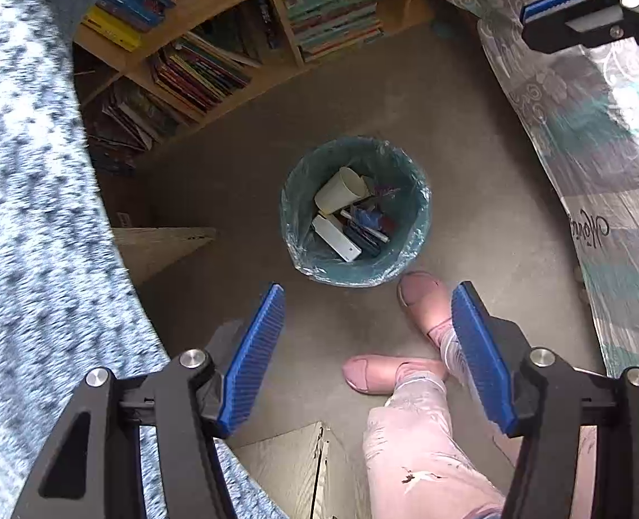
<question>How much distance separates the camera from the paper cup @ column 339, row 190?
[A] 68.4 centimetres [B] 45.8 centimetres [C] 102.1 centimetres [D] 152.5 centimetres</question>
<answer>[A] 68.4 centimetres</answer>
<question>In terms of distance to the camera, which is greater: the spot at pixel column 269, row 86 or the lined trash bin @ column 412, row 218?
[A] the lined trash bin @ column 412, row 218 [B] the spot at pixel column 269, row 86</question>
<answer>[B] the spot at pixel column 269, row 86</answer>
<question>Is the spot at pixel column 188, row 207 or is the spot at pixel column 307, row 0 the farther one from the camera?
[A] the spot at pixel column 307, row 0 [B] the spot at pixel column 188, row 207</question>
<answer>[B] the spot at pixel column 188, row 207</answer>
